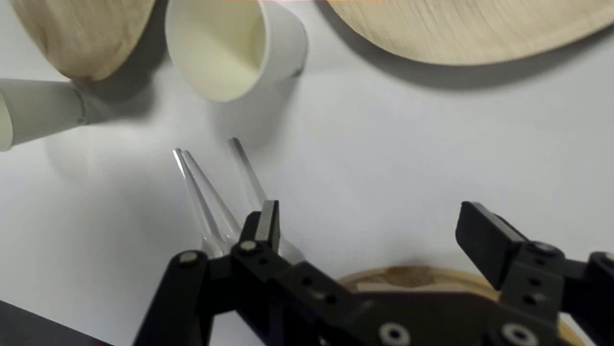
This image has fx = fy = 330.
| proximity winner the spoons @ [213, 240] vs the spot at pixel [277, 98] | The spot at pixel [277, 98]. |
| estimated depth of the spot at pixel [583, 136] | 8.6 inches. |
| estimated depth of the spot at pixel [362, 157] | 11.1 inches. |
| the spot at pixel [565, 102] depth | 8.5 inches. |
